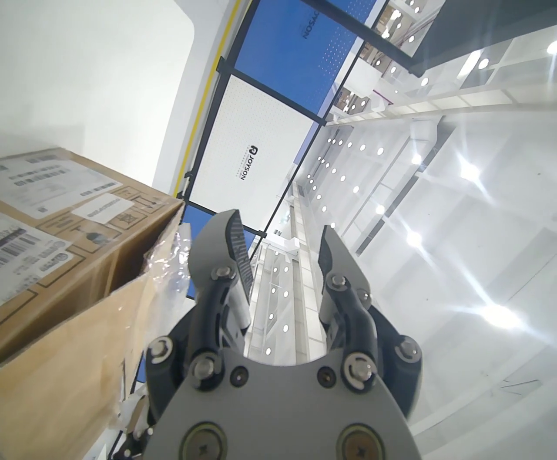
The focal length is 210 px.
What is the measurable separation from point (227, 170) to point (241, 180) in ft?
0.609

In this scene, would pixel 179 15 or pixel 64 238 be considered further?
pixel 179 15

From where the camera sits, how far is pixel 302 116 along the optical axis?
2.122 metres

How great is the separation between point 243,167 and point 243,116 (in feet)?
1.690

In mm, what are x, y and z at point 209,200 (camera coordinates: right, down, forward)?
(-897, -358, 2492)

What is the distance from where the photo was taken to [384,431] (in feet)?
0.153

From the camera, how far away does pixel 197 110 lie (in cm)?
192.9

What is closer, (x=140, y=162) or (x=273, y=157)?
(x=140, y=162)

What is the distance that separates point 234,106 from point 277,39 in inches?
28.21

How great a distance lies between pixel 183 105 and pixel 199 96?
260 mm

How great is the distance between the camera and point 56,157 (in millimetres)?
218

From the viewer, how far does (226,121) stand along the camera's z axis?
7.051 ft

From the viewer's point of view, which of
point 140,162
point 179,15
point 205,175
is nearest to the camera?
point 179,15

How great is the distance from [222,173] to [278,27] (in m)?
1.475

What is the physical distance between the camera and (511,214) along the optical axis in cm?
355.8

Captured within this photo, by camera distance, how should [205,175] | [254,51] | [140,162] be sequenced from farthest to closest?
[205,175]
[254,51]
[140,162]

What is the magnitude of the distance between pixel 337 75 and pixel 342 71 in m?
0.062

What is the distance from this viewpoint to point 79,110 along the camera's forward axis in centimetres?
23.9

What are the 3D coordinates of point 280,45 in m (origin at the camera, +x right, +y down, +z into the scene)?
(-0.043, -1.714, 1.864)

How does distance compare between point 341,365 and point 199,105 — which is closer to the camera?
point 341,365

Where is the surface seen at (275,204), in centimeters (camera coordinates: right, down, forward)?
(-10.3, -31.0, 250.9)

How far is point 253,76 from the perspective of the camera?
197.6 cm

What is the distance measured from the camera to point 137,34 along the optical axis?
262 mm
